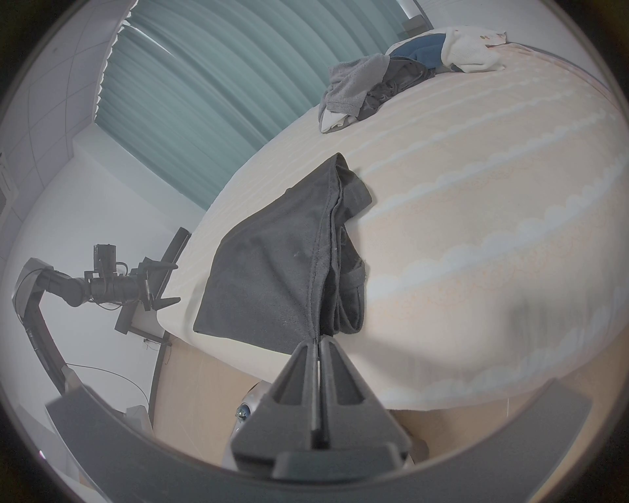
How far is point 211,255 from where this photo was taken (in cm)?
44.9

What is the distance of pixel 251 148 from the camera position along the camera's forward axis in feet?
5.223

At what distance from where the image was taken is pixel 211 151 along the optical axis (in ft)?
5.244

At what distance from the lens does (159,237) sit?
2.005 m

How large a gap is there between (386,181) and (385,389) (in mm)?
184

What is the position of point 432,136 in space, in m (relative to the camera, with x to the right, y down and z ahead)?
(0.143, -0.139, 0.154)

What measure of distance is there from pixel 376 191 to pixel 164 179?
3.003 meters

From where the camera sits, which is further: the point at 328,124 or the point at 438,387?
the point at 328,124

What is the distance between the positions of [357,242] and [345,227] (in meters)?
0.021

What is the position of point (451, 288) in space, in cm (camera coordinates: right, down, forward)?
(8.3, 2.2, 8.4)

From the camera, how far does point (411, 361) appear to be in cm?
8.1

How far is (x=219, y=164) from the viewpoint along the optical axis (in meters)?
1.751

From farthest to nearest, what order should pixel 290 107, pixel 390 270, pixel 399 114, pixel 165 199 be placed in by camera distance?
pixel 165 199 > pixel 290 107 > pixel 399 114 > pixel 390 270

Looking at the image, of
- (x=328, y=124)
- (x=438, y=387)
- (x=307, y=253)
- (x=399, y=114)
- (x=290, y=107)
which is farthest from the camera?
(x=290, y=107)

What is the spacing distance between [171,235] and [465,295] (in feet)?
10.241

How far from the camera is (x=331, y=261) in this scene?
126mm

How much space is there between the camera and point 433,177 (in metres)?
0.130

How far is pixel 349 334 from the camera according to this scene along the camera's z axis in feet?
0.355

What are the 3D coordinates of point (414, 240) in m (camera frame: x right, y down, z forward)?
(0.075, -0.008, 0.115)

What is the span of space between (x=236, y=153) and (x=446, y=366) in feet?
7.133

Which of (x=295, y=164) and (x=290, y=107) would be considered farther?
(x=290, y=107)

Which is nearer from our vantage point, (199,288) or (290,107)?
(199,288)

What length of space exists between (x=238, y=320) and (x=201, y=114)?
83.18 inches
